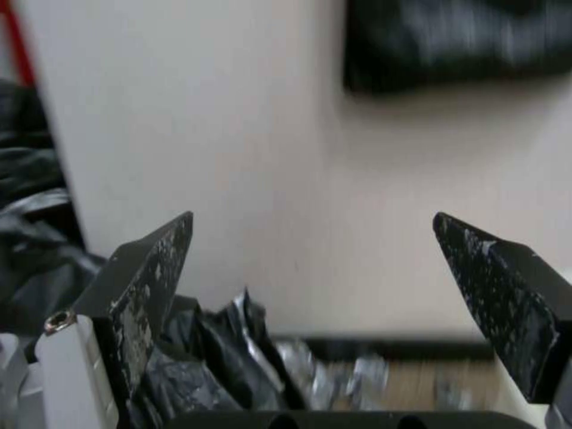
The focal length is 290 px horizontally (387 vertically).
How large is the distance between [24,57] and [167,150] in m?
0.311

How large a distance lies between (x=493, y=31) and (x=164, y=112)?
0.428m

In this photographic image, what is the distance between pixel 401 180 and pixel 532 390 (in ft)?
1.301

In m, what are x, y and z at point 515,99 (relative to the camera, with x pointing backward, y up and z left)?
(-0.405, 0.122, -0.322)

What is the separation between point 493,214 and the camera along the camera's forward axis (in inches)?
18.22

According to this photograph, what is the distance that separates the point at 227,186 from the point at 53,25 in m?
0.284

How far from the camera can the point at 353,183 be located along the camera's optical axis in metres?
0.452

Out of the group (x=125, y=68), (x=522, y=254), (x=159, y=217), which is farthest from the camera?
(x=159, y=217)

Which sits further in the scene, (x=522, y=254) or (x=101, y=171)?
(x=101, y=171)

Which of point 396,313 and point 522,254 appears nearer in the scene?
point 522,254

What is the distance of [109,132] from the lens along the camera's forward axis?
0.436m

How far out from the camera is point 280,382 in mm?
413

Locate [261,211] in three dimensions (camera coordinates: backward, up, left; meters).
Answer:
(-0.472, 0.005, 0.040)

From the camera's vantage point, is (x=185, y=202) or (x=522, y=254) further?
(x=185, y=202)

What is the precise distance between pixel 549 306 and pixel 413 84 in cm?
33.6

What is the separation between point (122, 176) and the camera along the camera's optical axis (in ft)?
1.502

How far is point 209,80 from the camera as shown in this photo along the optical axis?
1.335 ft

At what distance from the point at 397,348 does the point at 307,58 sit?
1.391 ft

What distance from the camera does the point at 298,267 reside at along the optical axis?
19.90 inches

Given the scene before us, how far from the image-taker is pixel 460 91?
40.4cm

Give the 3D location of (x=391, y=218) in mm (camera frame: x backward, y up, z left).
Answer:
(-470, -3, -169)

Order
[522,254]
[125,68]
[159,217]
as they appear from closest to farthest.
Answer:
[522,254] < [125,68] < [159,217]

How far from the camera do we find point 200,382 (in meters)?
0.290
